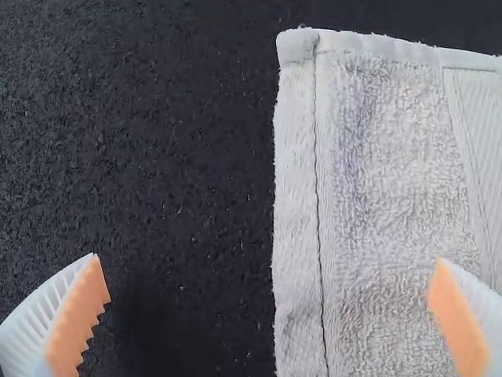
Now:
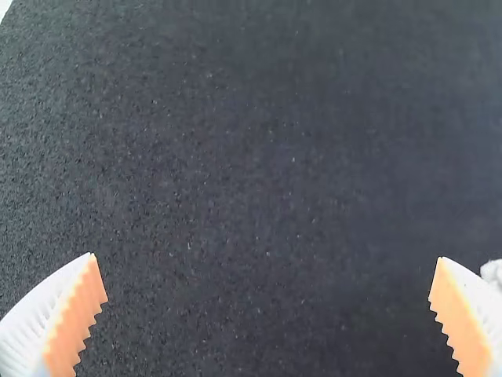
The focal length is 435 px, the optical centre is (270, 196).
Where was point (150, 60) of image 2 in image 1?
[12, 119]
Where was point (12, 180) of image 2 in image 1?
out of view
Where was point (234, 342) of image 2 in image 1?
out of view
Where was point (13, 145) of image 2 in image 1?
out of view
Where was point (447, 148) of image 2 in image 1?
out of view
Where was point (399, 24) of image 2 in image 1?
out of view
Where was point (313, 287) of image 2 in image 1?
out of view
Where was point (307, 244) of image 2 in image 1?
out of view
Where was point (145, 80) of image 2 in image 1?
[2, 161]
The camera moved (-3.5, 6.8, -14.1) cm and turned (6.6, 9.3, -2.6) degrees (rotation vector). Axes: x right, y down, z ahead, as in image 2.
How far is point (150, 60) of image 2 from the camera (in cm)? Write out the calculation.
Match in image 1: (12, 119)
Lens distortion: too large to triangulate
Depth by eye ≈ 25.5 cm
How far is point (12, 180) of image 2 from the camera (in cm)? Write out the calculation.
Match in image 1: out of view, so can't triangulate
Depth by eye ≈ 20.8 cm
